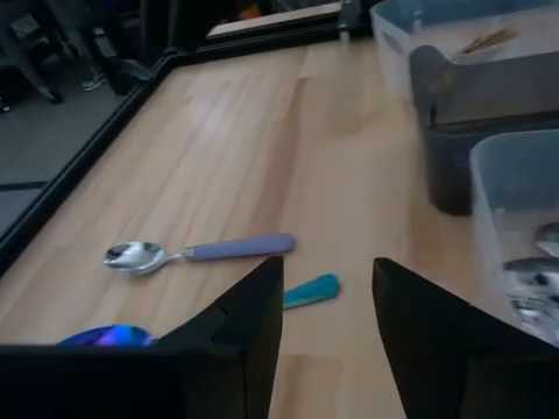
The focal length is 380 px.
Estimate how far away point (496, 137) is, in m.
0.223
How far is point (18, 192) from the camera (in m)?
2.241
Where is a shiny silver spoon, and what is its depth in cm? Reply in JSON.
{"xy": [547, 279], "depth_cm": 23.6}
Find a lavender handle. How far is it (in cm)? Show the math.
Pixel: (276, 243)
Edges: (187, 255), (294, 241)
Size in the image = sqrt((294 - 187)^2 + (255 - 241)^2) = 108 px
Actual size: about 9.3 cm
Depth = focal length * actual size / size in the image = 380 * 9.3 / 108 = 32.7 cm
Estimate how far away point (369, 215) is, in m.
0.316
